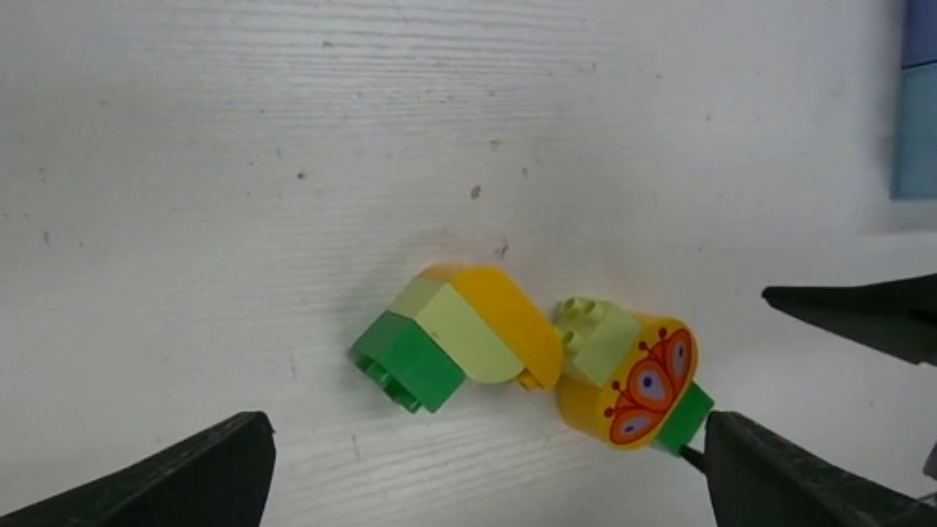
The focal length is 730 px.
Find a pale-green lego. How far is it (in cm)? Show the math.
Location: (600, 330)
Edge pixels: (580, 380), (604, 302)
Size in pixels = sqrt((604 - 580)**2 + (380 - 302)**2) = 82 px
Real size ~ 3.4 cm
Distance from the camera = focal length * real size / size in pixels = 730 * 3.4 / 82 = 30.3 cm
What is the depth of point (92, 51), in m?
0.231
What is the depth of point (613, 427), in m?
0.310
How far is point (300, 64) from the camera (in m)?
0.261
